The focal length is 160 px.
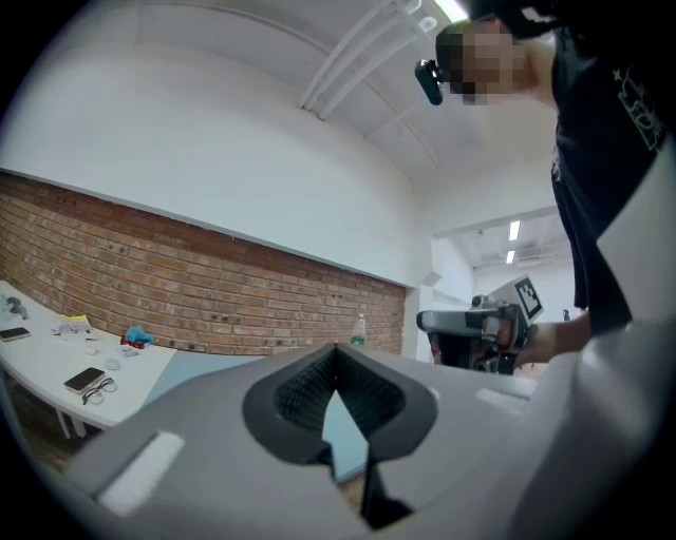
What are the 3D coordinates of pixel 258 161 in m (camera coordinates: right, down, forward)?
(-0.472, -0.641, 0.764)

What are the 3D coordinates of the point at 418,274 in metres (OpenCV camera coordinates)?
(0.891, 0.034, 1.689)

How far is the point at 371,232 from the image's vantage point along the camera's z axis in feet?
4.282

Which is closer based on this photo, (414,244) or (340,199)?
(340,199)

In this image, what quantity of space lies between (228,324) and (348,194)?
3.923ft

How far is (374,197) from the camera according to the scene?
141.0 centimetres

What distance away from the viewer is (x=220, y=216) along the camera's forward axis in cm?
63.3

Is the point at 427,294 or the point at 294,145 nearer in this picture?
the point at 294,145

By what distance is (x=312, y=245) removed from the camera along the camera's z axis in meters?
0.939

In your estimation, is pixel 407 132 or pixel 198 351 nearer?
pixel 198 351

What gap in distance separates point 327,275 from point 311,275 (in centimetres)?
13.6

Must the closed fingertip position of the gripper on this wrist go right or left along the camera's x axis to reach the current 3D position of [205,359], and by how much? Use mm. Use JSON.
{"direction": "left", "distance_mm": 636}

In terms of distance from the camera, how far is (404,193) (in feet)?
6.015

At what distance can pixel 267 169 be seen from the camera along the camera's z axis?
0.800m

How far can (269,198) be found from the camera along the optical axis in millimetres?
799

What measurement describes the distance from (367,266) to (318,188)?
67.1 cm

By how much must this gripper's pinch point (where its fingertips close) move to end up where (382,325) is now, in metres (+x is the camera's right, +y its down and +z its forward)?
(0.410, 0.466, 1.360)

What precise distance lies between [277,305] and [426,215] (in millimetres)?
1922

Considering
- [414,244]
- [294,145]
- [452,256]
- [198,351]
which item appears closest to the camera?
[198,351]

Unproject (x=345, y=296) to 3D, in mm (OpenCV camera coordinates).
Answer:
(50, 196, 1223)

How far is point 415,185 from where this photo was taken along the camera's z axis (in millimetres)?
1984

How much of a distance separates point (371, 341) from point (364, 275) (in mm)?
592

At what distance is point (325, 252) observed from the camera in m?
0.993

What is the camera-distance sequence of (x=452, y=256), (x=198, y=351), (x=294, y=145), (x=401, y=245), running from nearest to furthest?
(x=198, y=351) < (x=294, y=145) < (x=401, y=245) < (x=452, y=256)

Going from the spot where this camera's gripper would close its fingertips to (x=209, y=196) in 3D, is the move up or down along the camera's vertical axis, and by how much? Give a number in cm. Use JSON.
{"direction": "up", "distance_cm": 41.5}

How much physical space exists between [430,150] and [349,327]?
7.592 feet

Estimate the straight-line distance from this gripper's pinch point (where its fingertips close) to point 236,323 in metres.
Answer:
0.860
